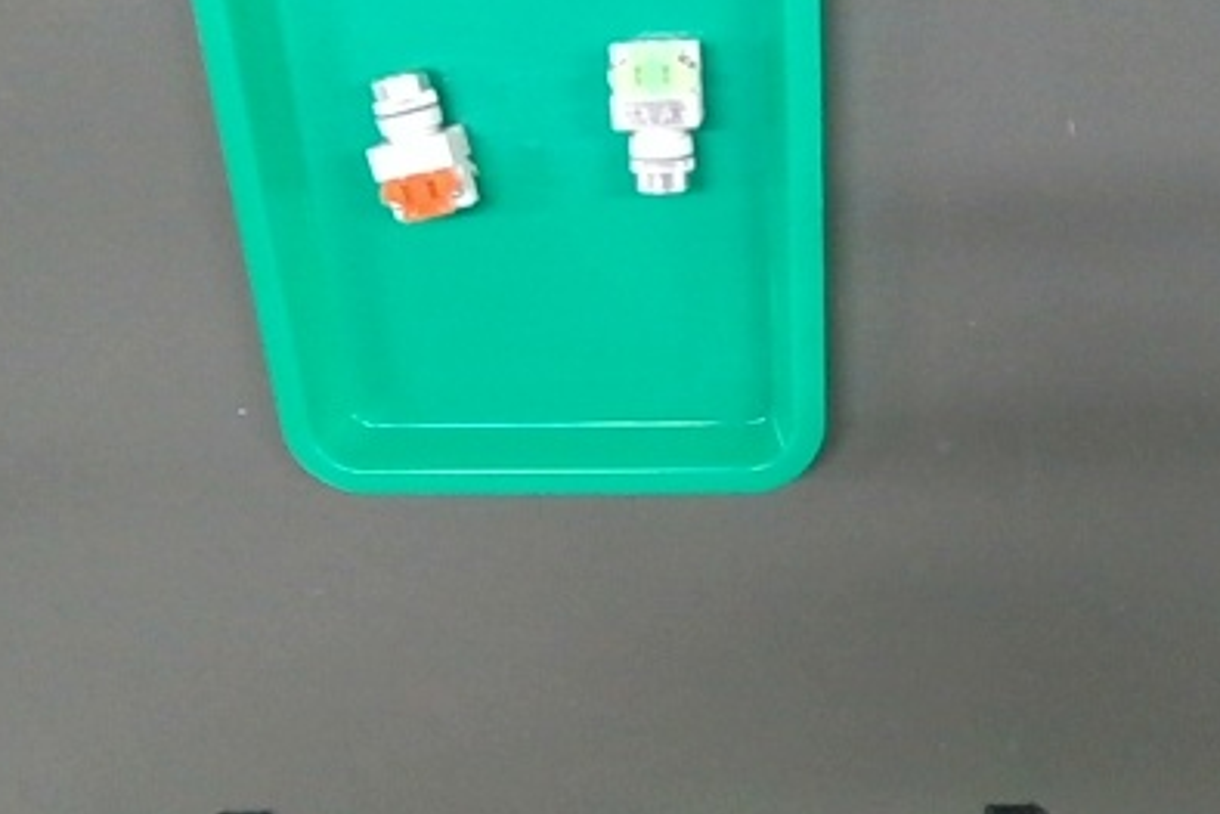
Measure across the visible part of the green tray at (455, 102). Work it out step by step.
Physical size ≈ 26.4 cm
Edges: (216, 108), (819, 93)
Size in pixels = √((819 − 216)² + (108 − 93)²) = 603 px
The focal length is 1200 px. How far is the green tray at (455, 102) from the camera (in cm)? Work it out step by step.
Distance = focal length × physical size / size in pixels = 1200 × 26.4 / 603 = 52.5 cm
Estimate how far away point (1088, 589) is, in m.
0.616
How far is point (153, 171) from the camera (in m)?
0.570
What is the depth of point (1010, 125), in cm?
52.6
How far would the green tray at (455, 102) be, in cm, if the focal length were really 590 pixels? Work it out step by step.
Distance = focal length × physical size / size in pixels = 590 × 26.4 / 603 = 25.8 cm
